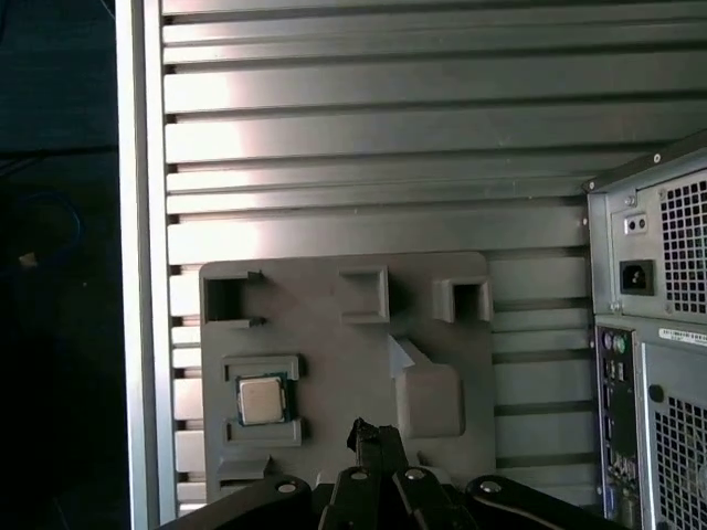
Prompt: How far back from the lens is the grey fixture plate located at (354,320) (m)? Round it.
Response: 0.29 meters

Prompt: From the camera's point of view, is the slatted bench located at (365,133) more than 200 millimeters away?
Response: yep

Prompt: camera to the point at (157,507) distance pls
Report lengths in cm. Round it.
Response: 33 centimeters

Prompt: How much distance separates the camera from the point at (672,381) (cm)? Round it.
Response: 25 centimeters

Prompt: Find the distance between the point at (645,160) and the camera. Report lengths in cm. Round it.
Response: 26 centimeters

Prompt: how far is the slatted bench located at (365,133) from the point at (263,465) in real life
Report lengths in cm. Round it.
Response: 26 centimeters

